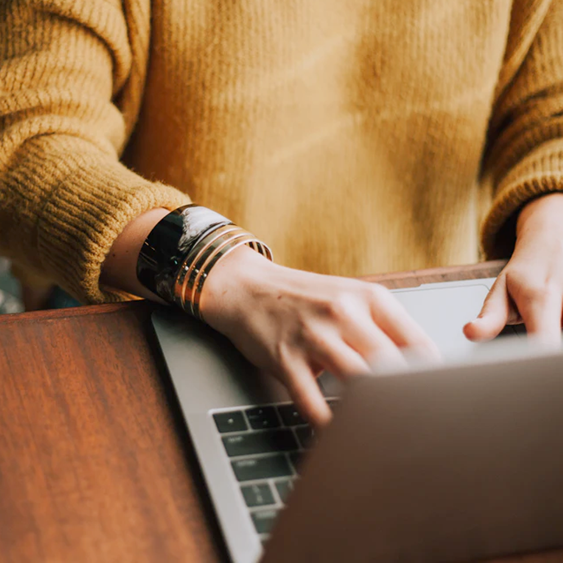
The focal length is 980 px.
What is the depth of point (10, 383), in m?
0.589
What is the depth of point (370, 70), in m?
0.939
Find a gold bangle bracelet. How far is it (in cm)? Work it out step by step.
Location: (208, 261)
Edges: (174, 299), (244, 229)
Apparent size = √((244 − 174)² + (299 − 229)²) = 99 px
Physical size ≈ 6.6 cm
Depth = focal length × physical size ÷ apparent size = 980 × 6.6 ÷ 99 = 65.3 cm
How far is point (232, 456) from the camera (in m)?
0.547
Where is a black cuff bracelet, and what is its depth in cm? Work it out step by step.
Location: (174, 246)
Edges: (143, 285), (204, 207)
Apparent size = √((204 − 143)² + (285 − 207)²) = 99 px
Physical size ≈ 6.7 cm
Depth = focal length × physical size ÷ apparent size = 980 × 6.7 ÷ 99 = 66.3 cm
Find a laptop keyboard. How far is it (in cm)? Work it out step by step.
Location: (264, 455)
Edges: (262, 540), (267, 405)
Apparent size = √((267 − 262)² + (540 − 405)²) = 135 px
Physical size ≈ 7.6 cm
Depth = focal length × physical size ÷ apparent size = 980 × 7.6 ÷ 135 = 55.2 cm
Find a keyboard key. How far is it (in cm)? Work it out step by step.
Location: (259, 442)
Edges: (224, 445), (295, 439)
Apparent size = √((295 − 224)² + (445 − 439)²) = 71 px
Physical size ≈ 4.1 cm
Depth = focal length × physical size ÷ apparent size = 980 × 4.1 ÷ 71 = 56.6 cm
